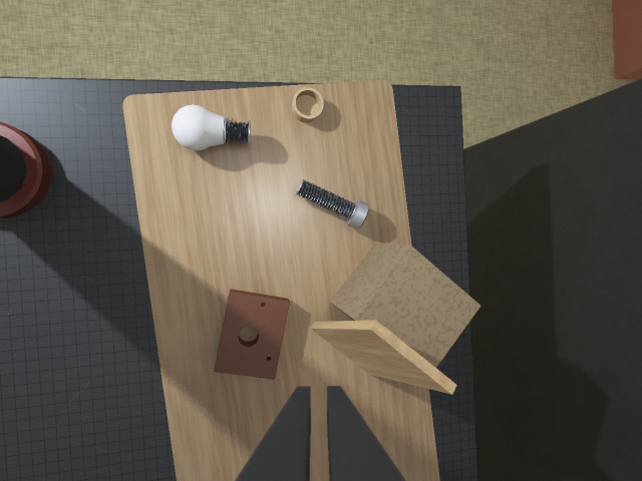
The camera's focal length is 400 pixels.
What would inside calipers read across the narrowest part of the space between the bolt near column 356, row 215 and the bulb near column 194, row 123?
roughly 6.4 cm
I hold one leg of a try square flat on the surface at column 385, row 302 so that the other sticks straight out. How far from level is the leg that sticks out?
roughly 90 degrees
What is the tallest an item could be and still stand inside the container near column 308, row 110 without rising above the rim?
roughly 1.4 cm
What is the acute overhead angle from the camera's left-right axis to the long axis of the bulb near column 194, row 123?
roughly 2 degrees
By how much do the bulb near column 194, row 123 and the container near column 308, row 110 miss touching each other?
roughly 4.9 cm
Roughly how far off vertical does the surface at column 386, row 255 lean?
roughly 0 degrees
